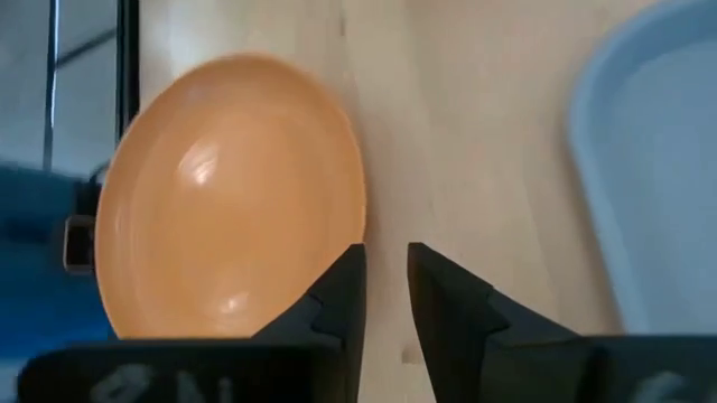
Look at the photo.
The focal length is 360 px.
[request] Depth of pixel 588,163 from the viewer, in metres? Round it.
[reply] approx. 0.19 metres
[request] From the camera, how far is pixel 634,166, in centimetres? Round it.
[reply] approx. 20 centimetres
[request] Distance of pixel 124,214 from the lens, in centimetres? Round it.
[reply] approx. 31 centimetres
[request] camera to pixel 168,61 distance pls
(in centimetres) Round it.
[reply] approx. 37 centimetres
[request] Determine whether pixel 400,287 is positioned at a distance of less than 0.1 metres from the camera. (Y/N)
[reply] N
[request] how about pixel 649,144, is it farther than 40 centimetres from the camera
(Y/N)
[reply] N
